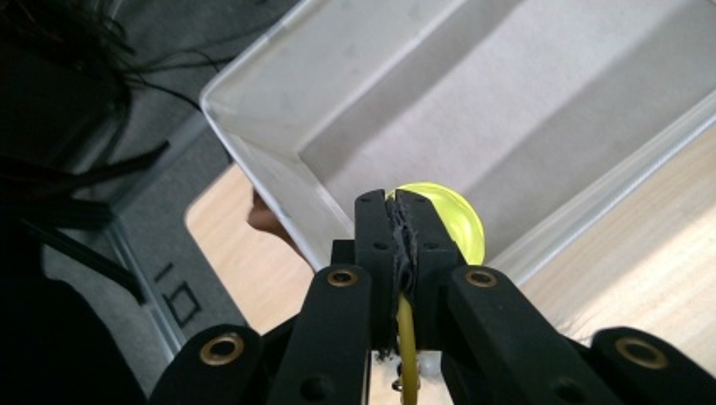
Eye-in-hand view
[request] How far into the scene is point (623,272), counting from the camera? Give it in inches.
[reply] 14.8 inches
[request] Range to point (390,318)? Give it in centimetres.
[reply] 8.8 centimetres
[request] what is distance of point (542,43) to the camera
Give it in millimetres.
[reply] 423 millimetres
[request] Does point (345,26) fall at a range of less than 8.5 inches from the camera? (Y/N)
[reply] N
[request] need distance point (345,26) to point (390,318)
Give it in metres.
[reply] 0.350 metres
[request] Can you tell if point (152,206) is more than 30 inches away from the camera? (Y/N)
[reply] Y
